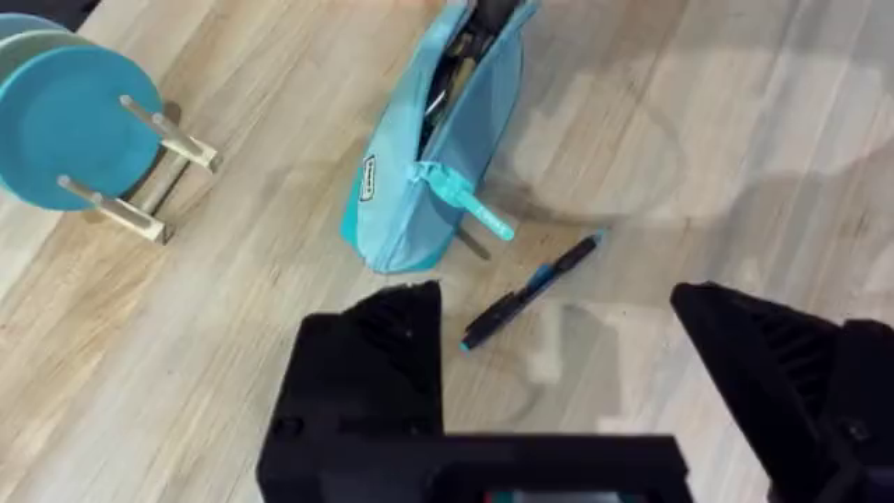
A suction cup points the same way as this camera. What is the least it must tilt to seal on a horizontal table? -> about 13 degrees
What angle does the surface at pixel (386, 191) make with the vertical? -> about 27 degrees
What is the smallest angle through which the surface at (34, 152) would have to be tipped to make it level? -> about 81 degrees
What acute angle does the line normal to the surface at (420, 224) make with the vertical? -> about 72 degrees
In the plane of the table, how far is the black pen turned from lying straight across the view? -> about 39 degrees
